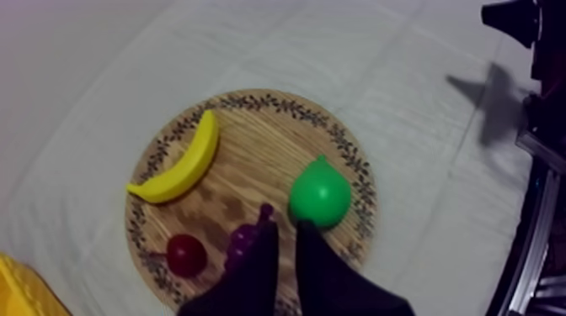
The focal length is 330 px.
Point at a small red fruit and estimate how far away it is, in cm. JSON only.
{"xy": [185, 254], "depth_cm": 34.6}
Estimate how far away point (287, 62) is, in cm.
50.2
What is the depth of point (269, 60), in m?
0.506
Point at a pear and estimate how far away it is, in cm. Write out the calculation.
Pixel: (320, 193)
Edge pixels: (297, 220), (341, 176)
Size in pixels = sqrt((341 - 297)^2 + (220 - 176)^2) = 62 px
Physical size: about 6.9 cm
Depth = focal length * physical size / size in pixels = 330 * 6.9 / 62 = 36.7 cm
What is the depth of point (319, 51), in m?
0.506
